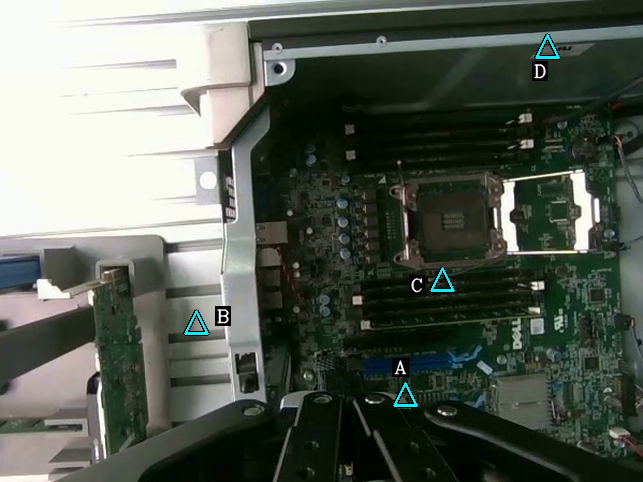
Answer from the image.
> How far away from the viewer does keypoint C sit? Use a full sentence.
The estimated depth of keypoint C from the camera is 352 mm.
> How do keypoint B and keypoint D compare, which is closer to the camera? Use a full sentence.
Measured from the camera, the closer of keypoint B and keypoint D is keypoint D.
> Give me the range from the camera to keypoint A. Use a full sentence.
The picture puts keypoint A at a depth of 356 mm.
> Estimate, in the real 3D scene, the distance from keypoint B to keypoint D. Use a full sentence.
From keypoint B to keypoint D it is 324 mm.
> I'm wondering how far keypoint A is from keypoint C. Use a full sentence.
The distance separating keypoint C and keypoint A is roughly 102 mm.
